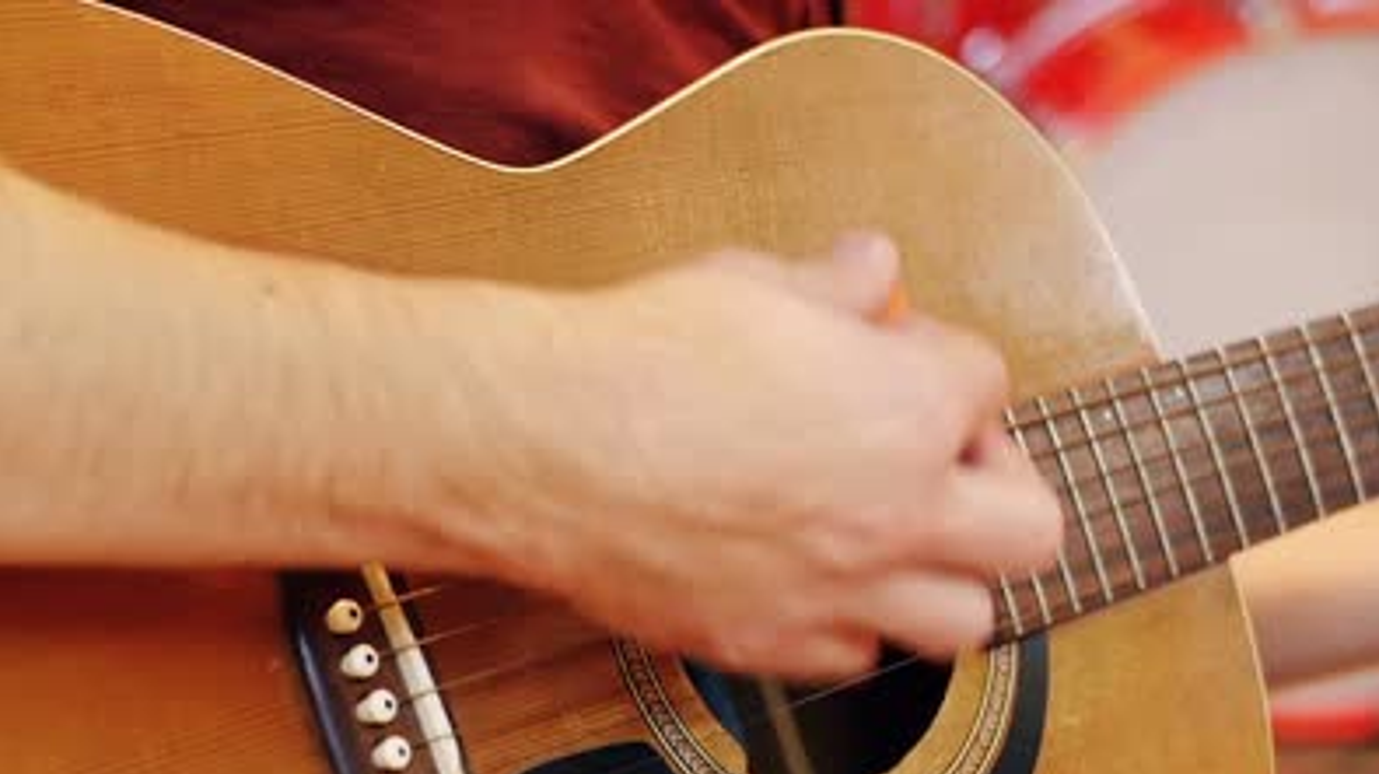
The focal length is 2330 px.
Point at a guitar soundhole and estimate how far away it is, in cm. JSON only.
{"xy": [827, 723], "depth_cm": 70.1}
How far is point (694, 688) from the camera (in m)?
0.67
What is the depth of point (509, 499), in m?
0.59
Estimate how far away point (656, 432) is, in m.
0.59
